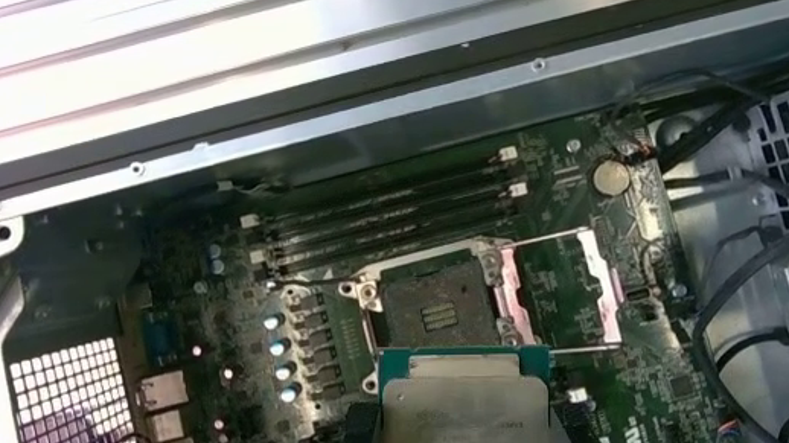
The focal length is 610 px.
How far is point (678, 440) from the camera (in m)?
0.332
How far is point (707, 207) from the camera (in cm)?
35.7
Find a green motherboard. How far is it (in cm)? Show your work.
Location: (282, 288)
Edge pixels: (188, 387), (691, 292)
Apparent span = √((691 − 188)² + (387 − 292)²) = 512 px
Physical span ≈ 28.3 cm
Distance from the camera = focal length × physical span / apparent span = 610 × 28.3 / 512 = 33.7 cm
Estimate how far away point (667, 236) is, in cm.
34.2
